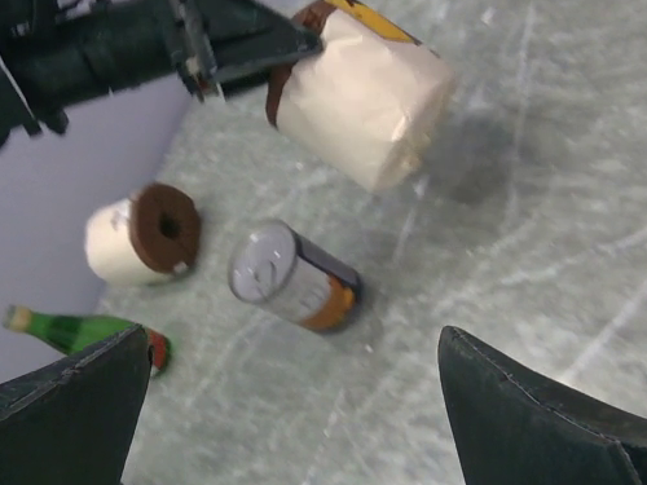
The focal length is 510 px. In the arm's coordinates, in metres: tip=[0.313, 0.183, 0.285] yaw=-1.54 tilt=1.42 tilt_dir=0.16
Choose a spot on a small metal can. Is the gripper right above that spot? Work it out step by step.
Small metal can: at (281, 274)
Spot straight below the gripper: (556, 457)
Gap right in the image ~ -0.150 m
Gap up in the image ~ 0.140 m
Image right, in the arm's axes = (cos(yaw), sin(yaw)) = (cos(-1.54), sin(-1.54)) = (0.031, -1.000)
Image up, in the arm's axes = (-sin(yaw), cos(yaw)) = (1.000, 0.031)
Move = gap right * image right + gap up * image up = -0.150 * (0.031, -1.000) + 0.140 * (1.000, 0.031) = (0.135, 0.154) m
New position = tip + move = (0.313, 0.183) + (0.135, 0.154) = (0.448, 0.337) m
Distance to move = sqrt(0.135**2 + 0.154**2) = 0.205 m
Lined up (within 0.02 m)? 0.205 >= 0.02, so no
